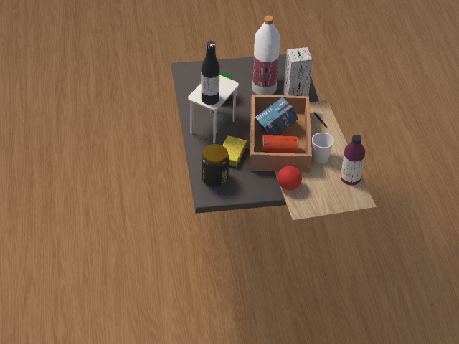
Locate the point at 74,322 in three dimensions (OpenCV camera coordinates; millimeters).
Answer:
(-624, 607, 3949)

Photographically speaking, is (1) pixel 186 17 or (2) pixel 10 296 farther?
(1) pixel 186 17

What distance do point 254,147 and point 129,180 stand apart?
130.9 centimetres

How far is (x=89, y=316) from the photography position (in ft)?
13.035

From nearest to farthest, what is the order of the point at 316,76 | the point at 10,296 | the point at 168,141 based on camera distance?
the point at 10,296, the point at 168,141, the point at 316,76

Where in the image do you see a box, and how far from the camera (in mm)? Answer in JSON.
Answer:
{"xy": [277, 117], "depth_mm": 3310}

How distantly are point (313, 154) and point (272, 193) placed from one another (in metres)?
0.212

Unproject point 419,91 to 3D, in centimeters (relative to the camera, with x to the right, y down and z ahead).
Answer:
(97.2, -41.2, 501.5)

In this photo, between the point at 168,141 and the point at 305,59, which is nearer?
the point at 305,59

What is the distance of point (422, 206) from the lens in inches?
175.14

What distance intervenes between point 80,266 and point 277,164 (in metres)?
1.282

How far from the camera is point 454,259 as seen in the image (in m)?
4.229

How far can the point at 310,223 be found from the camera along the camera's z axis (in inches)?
171.48

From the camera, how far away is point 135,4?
5486 millimetres

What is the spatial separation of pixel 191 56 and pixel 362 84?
90.5 centimetres

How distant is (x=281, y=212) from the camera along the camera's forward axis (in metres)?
4.400

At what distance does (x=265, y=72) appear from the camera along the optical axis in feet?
11.340

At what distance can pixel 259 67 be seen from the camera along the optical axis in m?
3.448
